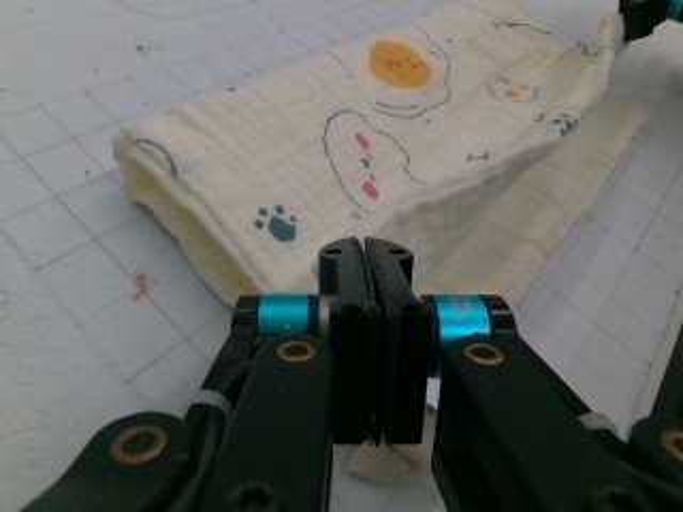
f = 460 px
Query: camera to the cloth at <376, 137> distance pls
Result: 8.3 inches
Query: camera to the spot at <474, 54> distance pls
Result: 11.1 inches
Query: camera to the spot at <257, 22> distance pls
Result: 10.4 inches
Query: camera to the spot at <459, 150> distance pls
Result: 8.8 inches
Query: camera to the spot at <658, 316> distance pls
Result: 7.8 inches
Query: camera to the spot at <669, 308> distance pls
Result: 8.0 inches
